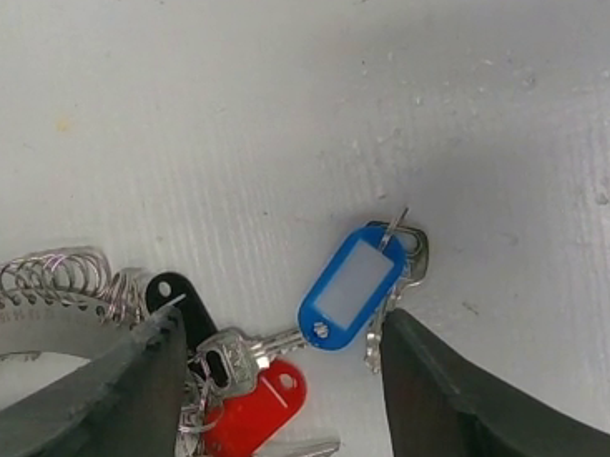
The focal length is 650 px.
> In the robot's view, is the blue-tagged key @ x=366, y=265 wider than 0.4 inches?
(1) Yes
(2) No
(1)
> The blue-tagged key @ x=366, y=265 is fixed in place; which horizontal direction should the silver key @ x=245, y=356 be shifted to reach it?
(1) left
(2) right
(2)
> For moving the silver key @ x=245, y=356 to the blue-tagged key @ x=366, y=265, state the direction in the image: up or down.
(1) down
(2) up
(2)
